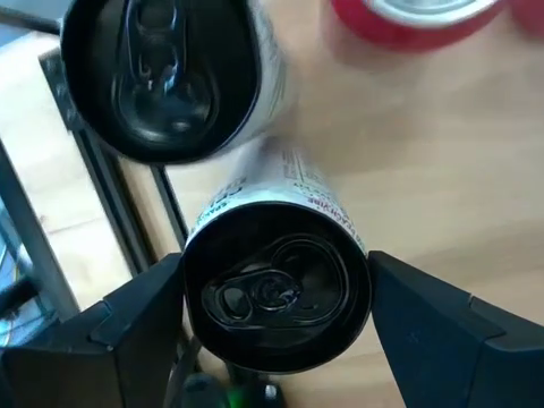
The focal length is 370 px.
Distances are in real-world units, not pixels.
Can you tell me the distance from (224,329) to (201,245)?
26 mm

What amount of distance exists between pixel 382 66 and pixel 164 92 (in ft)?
0.56

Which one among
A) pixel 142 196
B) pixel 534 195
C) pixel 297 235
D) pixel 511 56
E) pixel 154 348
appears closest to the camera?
pixel 154 348

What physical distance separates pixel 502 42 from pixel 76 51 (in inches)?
8.75

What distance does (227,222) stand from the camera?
99 mm

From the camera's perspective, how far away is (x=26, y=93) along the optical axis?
0.29 m

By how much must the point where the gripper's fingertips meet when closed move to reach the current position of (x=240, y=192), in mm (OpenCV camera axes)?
(-11, -24, 1)

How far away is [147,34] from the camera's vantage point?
0.09m

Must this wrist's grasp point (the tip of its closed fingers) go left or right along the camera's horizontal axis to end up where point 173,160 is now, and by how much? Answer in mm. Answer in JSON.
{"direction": "left", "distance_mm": 27}

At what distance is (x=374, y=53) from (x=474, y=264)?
0.607ft

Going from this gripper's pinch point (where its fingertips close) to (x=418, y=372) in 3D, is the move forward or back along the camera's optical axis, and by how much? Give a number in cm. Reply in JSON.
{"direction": "back", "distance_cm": 2.8}

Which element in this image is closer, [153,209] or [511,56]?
[511,56]

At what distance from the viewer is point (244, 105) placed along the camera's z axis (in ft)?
0.30

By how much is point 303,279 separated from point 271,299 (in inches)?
0.42

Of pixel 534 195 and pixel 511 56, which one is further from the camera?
pixel 534 195

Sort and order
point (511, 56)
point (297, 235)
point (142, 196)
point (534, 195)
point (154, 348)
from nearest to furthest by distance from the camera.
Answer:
point (154, 348) → point (297, 235) → point (511, 56) → point (534, 195) → point (142, 196)

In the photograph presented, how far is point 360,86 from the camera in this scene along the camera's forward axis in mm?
228

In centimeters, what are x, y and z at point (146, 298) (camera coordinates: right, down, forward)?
(-2.6, 2.0, 7.4)

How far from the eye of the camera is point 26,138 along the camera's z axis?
308mm

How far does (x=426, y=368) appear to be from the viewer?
0.258ft

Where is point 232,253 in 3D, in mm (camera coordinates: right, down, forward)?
(-11, 14, 101)

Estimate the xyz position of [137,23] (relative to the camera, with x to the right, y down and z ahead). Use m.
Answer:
(-0.033, -0.044, 0.087)

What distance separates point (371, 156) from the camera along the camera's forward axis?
24.0cm

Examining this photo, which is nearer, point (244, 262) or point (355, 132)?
point (244, 262)

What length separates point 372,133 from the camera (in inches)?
9.27

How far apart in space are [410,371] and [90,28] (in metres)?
0.11

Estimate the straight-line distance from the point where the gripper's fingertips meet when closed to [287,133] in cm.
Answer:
14.8
